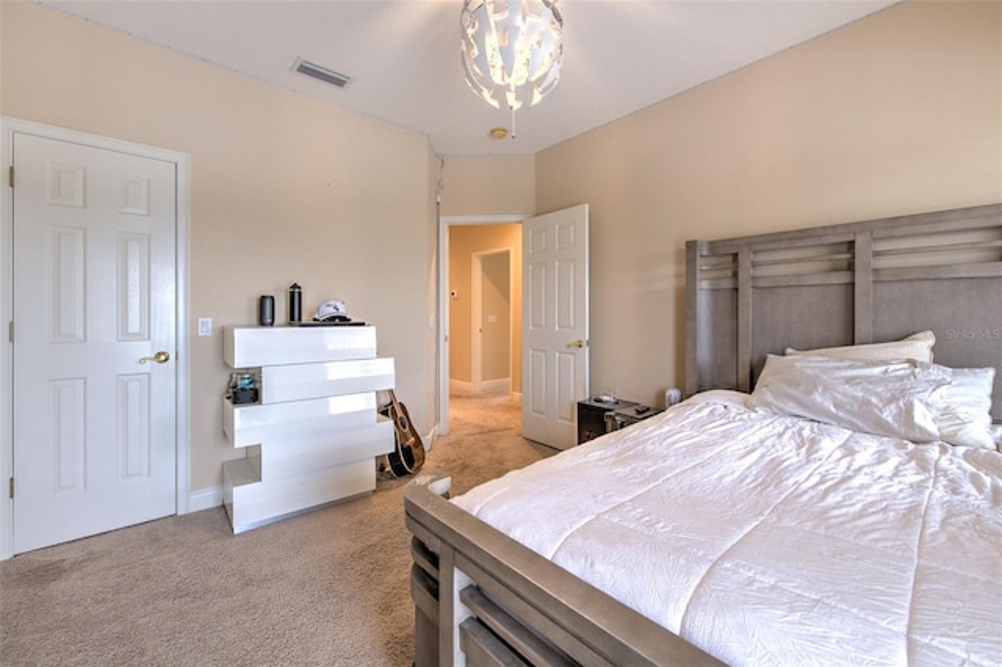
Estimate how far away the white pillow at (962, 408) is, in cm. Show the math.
Opposite edges: (968, 367), (968, 446)
Real size ≈ 30.6 cm
Size in pixels = 446 - 367 = 79 px
Focal length ≈ 430 px
Depth = focal length × real size / size in pixels = 430 × 30.6 / 79 = 166.6 cm
